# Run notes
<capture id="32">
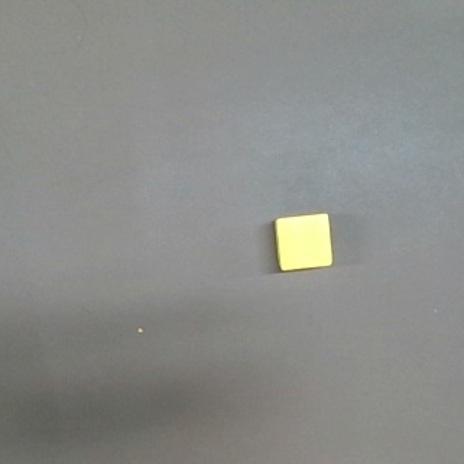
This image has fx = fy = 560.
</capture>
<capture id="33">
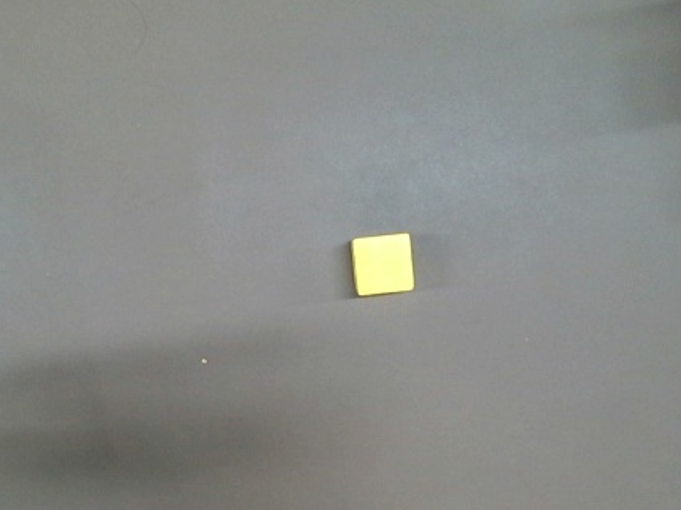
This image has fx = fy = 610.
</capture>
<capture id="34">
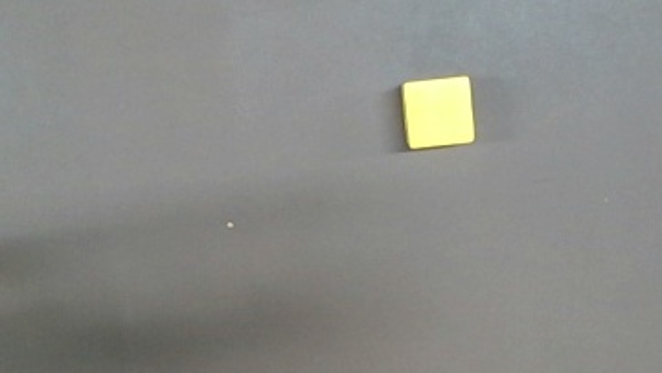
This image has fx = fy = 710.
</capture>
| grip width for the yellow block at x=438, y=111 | 5.2 centimetres |
